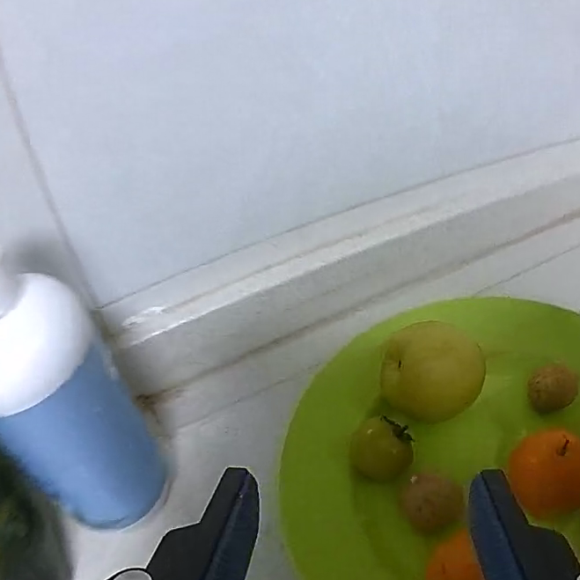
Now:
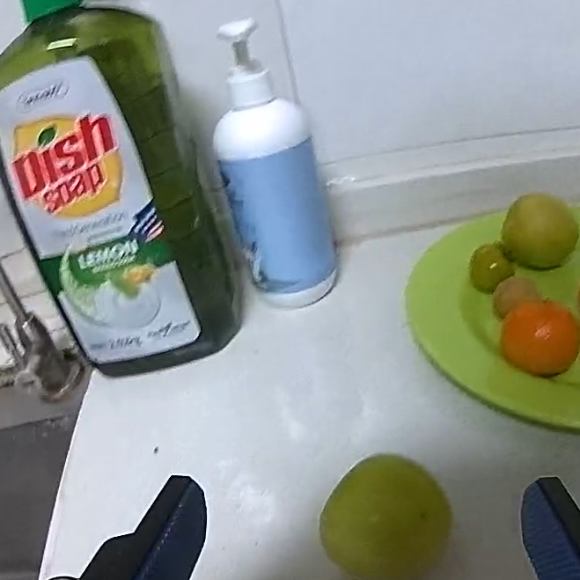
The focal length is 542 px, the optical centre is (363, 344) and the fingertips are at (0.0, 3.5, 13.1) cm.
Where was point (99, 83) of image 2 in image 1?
out of view
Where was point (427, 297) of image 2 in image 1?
[309, 514]
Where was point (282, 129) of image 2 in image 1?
[48, 354]
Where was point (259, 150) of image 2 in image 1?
[22, 397]
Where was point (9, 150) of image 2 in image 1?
out of view
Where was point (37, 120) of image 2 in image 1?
out of view
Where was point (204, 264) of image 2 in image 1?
[3, 550]
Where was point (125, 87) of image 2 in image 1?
out of view
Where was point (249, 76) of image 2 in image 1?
out of view
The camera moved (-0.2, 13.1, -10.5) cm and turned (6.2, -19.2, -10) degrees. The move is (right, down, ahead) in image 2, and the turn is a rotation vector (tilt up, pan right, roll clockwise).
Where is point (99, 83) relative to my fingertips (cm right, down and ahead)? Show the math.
In image 1: out of view, so can't triangulate
Depth ≈ 21.8 cm
Right of the camera ≈ -12.8 cm
Down from the camera ≈ -12.7 cm
From the fingertips = (right, down, depth) − fingertips = (-12.8, -12.7, 21.8) − (0.0, 3.5, 13.1) = (-12.8, -16.2, 8.7) cm
Between the fingers? no
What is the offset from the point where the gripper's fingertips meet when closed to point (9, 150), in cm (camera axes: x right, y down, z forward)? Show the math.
In image 1: out of view, so can't triangulate
Depth ≈ 22.5 cm
Right of the camera ≈ -18.5 cm
Down from the camera ≈ -10.1 cm
From the fingertips = (right, down, depth) − fingertips = (-18.5, -10.1, 22.5) − (0.0, 3.5, 13.1) = (-18.5, -13.6, 9.4) cm
Between the fingers? no
